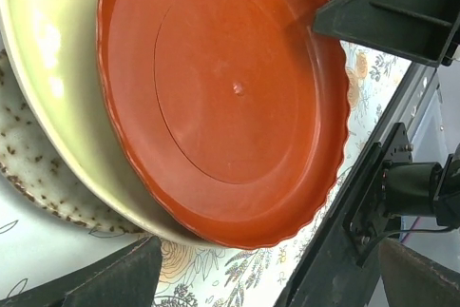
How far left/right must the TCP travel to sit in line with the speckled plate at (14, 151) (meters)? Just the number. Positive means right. -0.096
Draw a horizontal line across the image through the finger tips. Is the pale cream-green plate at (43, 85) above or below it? Above.
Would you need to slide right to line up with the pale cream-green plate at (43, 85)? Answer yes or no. No.
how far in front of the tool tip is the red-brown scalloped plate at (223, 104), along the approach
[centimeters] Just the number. 8.5
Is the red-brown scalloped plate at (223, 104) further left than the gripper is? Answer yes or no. Yes.
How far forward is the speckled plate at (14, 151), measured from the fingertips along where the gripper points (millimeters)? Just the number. 21
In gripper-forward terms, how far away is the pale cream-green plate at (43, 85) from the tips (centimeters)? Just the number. 3.6
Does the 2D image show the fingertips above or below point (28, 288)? Above.
